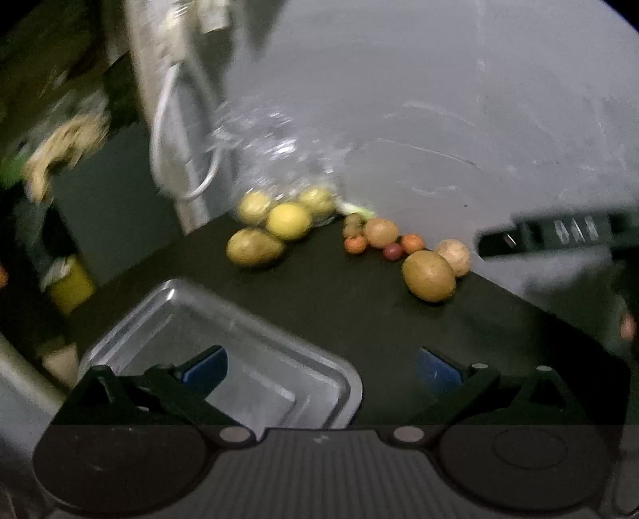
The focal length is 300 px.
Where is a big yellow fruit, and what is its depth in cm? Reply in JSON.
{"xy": [289, 220], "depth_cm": 42.6}
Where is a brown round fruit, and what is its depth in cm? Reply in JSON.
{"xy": [429, 276], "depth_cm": 33.3}
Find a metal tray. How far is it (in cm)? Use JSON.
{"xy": [280, 381], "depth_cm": 30.4}
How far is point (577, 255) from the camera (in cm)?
25.3
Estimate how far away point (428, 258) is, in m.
0.342
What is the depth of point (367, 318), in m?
0.356
